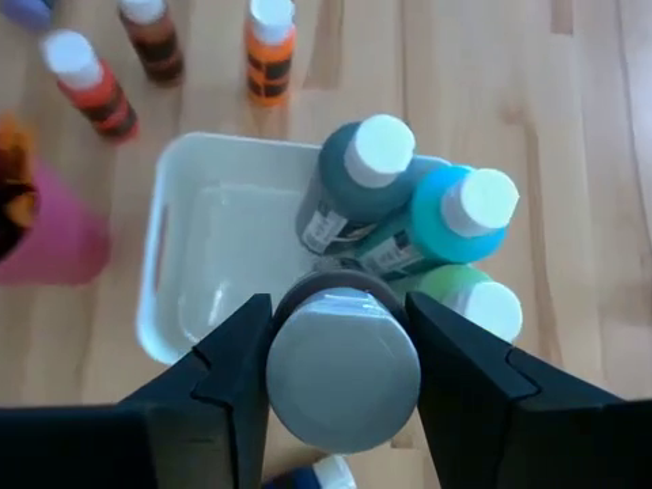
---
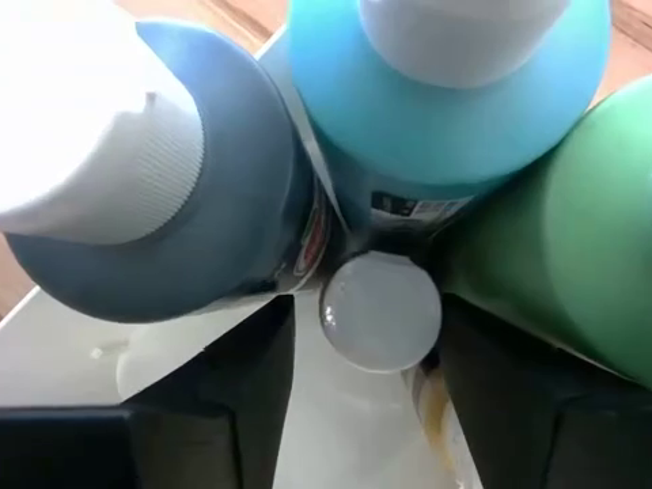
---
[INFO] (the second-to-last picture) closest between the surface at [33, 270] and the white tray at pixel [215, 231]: surface at [33, 270]
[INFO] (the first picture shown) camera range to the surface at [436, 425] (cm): 8.6
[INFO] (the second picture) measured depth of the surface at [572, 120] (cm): 6.3
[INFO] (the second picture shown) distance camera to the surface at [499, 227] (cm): 8.2
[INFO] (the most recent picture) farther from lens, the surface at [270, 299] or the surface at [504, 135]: surface at [270, 299]
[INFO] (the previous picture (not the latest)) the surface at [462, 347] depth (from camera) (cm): 7.8
